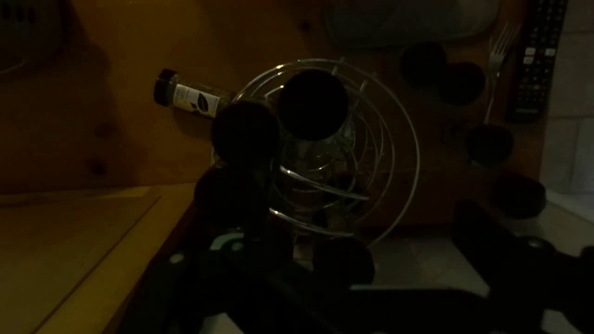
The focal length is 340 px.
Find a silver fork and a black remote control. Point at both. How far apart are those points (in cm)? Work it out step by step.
Silver fork: at (500, 48), depth ≈ 42.3 cm
Black remote control: at (545, 16), depth ≈ 39.3 cm
Gap across the image ≈ 4.3 cm
Depth gap = 42.3 - 39.3 = 3.0 cm
Straight-line distance = sqrt(gap across the image^2 + depth gap^2) = sqrt(4.3^2 + 3.0^2) = 5.2 cm
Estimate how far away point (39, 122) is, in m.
0.456
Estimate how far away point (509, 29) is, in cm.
41.6
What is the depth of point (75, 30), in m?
0.423
